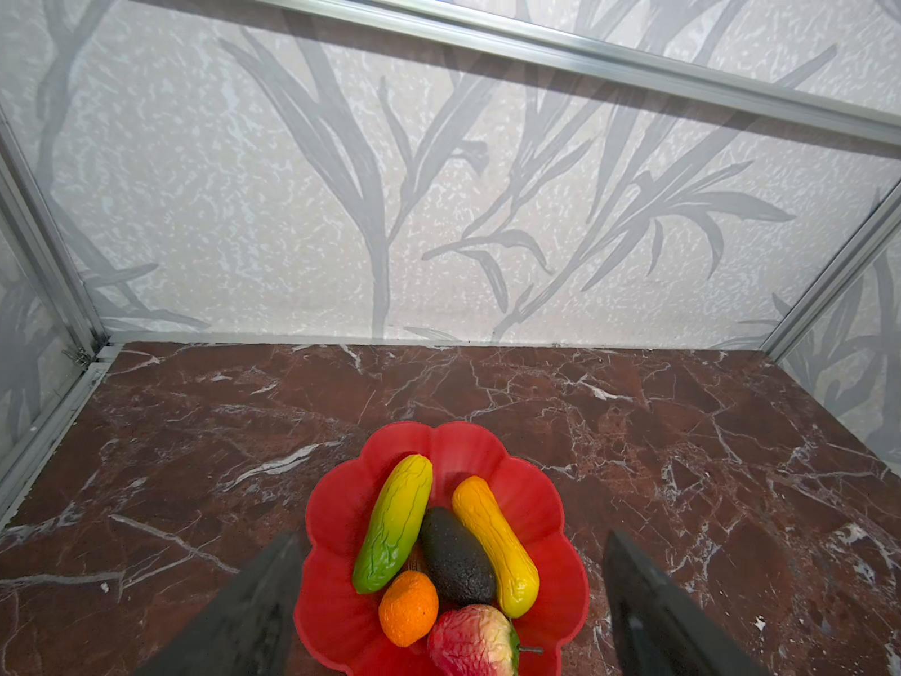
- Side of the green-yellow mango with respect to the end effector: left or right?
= left
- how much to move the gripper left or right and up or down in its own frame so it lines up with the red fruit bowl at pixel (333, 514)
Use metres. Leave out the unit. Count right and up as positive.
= -0.106, -0.210
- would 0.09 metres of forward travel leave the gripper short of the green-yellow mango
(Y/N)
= Y
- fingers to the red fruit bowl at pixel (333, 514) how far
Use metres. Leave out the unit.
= 0.300
